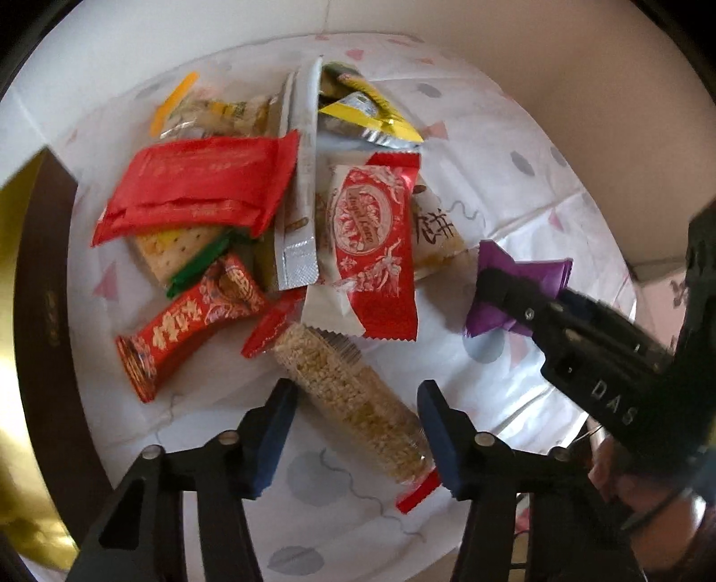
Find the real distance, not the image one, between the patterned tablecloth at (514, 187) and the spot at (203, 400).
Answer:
Close to 23.7 cm.
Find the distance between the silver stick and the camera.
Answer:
Close to 11.1 cm.
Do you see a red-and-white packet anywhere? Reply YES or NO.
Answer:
YES
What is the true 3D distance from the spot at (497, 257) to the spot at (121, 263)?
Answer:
Straight line: 20.2 cm.
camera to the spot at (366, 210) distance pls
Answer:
About 11.7 cm from the camera.
